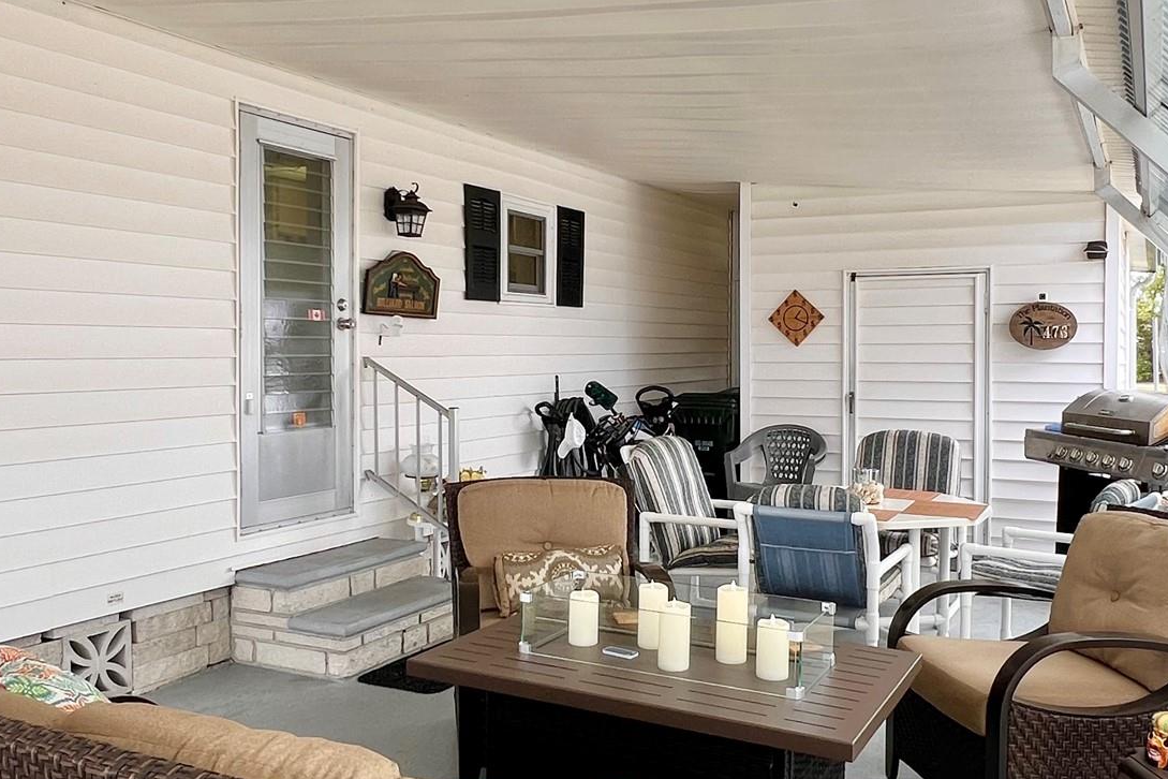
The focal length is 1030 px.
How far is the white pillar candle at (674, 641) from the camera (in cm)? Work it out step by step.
Edge pixels: (674, 600), (673, 673)
Physical size ≈ 21.8 cm
Size in pixels = √((674 - 673)² + (673 - 600)²) = 73 px
Depth = focal length · physical size / size in pixels = 1030 · 21.8 / 73 = 307.6 cm
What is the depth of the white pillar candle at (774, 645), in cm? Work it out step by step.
Edge pixels: (772, 617), (771, 681)
Physical size ≈ 18.8 cm
Size in pixels = √((772 - 771)² + (681 - 617)²) = 64 px
Depth = focal length · physical size / size in pixels = 1030 · 18.8 / 64 = 302.6 cm
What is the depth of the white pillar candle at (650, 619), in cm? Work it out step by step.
Edge pixels: (653, 581), (651, 650)
Physical size ≈ 21.7 cm
Size in pixels = √((653 - 651)² + (650 - 581)²) = 69 px
Depth = focal length · physical size / size in pixels = 1030 · 21.7 / 69 = 323.9 cm
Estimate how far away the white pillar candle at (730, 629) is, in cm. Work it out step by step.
Edge pixels: (733, 583), (731, 665)
Physical size ≈ 24.9 cm
Size in pixels = √((733 - 731)² + (665 - 583)²) = 82 px
Depth = focal length · physical size / size in pixels = 1030 · 24.9 / 82 = 312.8 cm
